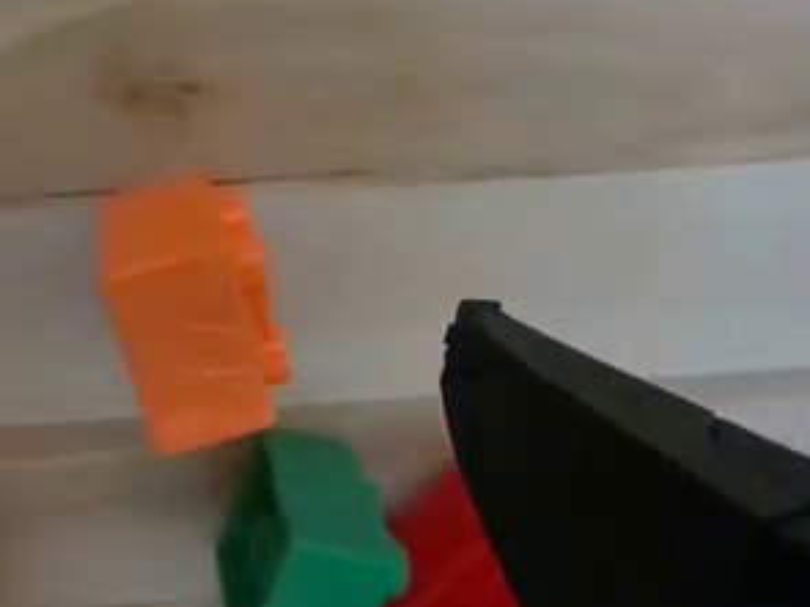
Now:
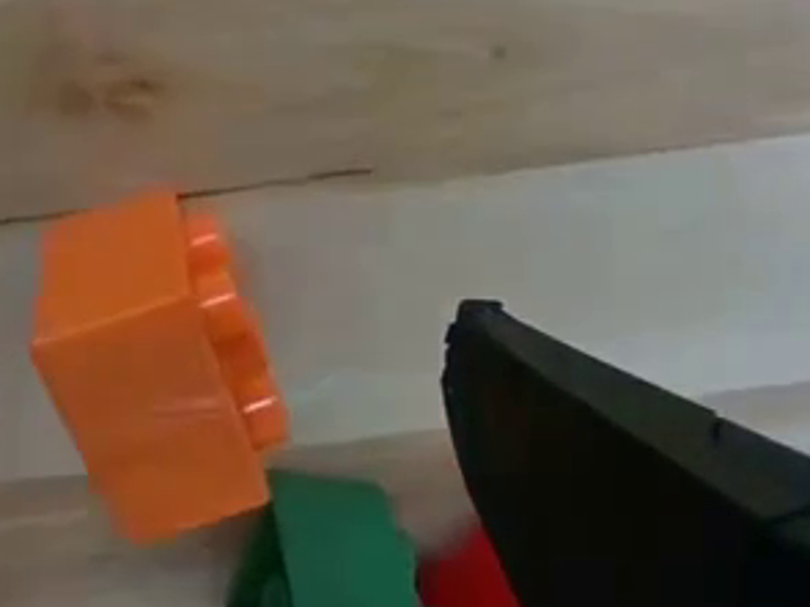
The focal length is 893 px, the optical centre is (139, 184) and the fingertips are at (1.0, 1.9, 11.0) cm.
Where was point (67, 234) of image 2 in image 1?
[119, 206]
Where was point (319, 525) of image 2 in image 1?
[307, 470]
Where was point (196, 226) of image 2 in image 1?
[226, 207]
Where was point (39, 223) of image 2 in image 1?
[95, 197]
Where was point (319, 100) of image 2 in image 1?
[330, 111]
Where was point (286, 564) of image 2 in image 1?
[277, 498]
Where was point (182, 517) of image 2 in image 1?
[204, 430]
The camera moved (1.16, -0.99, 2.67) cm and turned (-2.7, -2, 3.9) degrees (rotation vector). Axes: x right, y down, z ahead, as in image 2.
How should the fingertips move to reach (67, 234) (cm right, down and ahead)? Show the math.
Match in image 1: (119, 206)
Lens distortion: small
Corrected for the turn = (119, 206) rotated by (2.7, 2, -3.9) degrees = (150, 164)
Parallax in x = 150 − 67 = 83 px
Pixels from centre = 150 − 139 = 11 px
Depth = (focal length × move right − pixels from centre × move ahead) ÷ parallax = (893 × 1.16 − 11 × 2.67) ÷ 83 = (1035.88 − 29.37) ÷ 83 = 1006.51 ÷ 83 = 12.1 cm
Right of the camera = (x − centre x) × depth ÷ focal length = (67 − 139) × 12.1 ÷ 893 = -1.0 cm
Down from the camera = (y − centre y) × depth ÷ focal length = (234 − 184) × 12.1 ÷ 893 = 0.7 cm
From the fingertips = (right, down, depth) − fingertips = (-1.0, 0.7, 12.1) − (1.0, 1.9, 11.0) = (-2.0, -1.2, 1.1) cm
Between the fingers? no
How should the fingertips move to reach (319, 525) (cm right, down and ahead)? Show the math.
Match in image 1: (307, 470)
Lens distortion: small
Corrected for the turn = (307, 470) rotated by (2.7, 2, -3.9) degrees = (355, 413)
Parallax in y = 413 − 525 = -112 px
Pixels from centre = 413 − 184 = 229 px
Depth = (focal length × move down − pixels from centre × move ahead) ÷ parallax = (893 × (-0.99) − 229 × 2.67) ÷ (-112) = (-884.07 − 611.43) ÷ (-112) = -1495.5 ÷ (-112) = 13.4 cm
Right of the camera = (x − centre x) × depth ÷ focal length = (319 − 139) × 13.4 ÷ 893 = 2.7 cm
Down from the camera = (y − centre y) × depth ÷ focal length = (525 − 184) × 13.4 ÷ 893 = 5.1 cm
From the fingertips = (right, down, depth) − fingertips = (2.7, 5.1, 13.4) − (1.0, 1.9, 11.0) = (1.7, 3.2, 2.4) cm
Between the fingers? no
